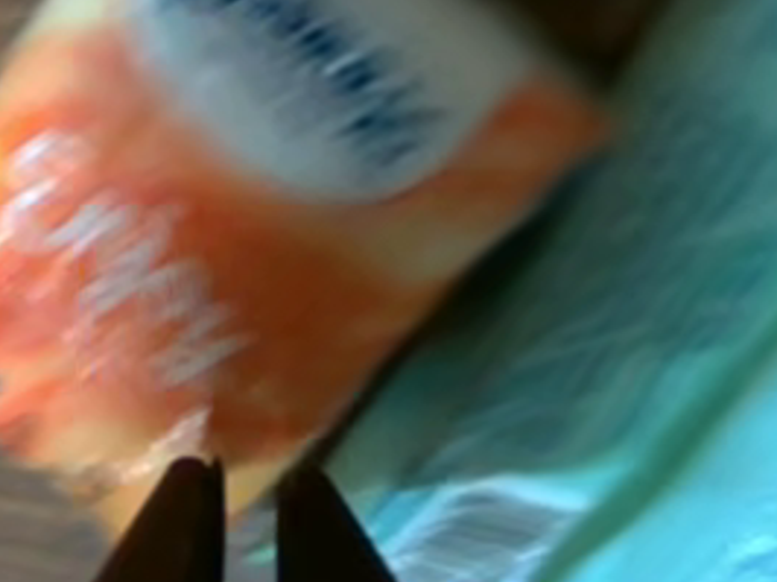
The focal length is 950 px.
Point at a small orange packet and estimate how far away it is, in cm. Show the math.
Location: (270, 130)
Edges: (25, 36), (389, 352)
Size in pixels = sqrt((389 - 25)**2 + (352 - 36)**2) = 482 px
True size ~ 4.9 cm
Depth = focal length * true size / size in pixels = 950 * 4.9 / 482 = 9.7 cm
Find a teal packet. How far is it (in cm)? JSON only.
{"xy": [775, 448], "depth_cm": 9.1}
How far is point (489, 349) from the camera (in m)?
0.09
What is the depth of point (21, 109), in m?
0.10
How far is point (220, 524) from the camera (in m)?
0.09
